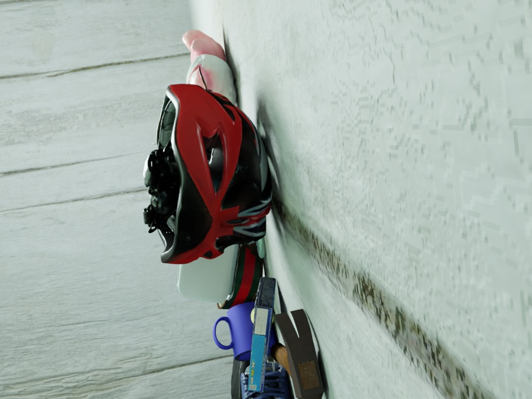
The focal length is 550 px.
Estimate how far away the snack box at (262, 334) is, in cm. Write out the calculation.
Endpoints: (267, 277), (254, 392)
Actual span ≈ 17.1 cm
Apparent span = √((267 - 254)² + (392 - 277)²) = 116 px
Depth = focal length × actual span / apparent span = 550 × 17.1 / 116 = 81.1 cm
